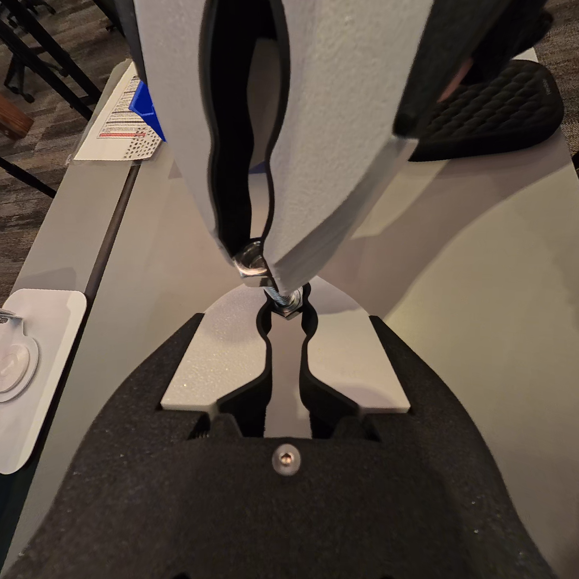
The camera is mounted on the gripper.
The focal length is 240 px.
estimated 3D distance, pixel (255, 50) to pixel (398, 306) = 9 inches
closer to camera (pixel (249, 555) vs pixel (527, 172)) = pixel (249, 555)
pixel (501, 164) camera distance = 11 inches
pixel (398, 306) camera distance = 10 inches
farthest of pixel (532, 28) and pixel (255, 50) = pixel (255, 50)
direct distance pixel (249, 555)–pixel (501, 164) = 15 inches
